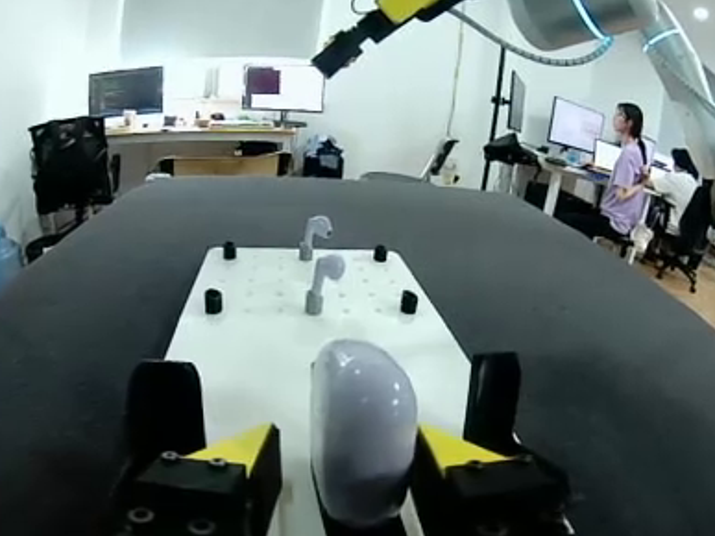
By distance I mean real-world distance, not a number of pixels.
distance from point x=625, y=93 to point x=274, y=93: 304.8 centimetres.
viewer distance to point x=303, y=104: 240.2 centimetres.
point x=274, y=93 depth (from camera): 235.7 centimetres.
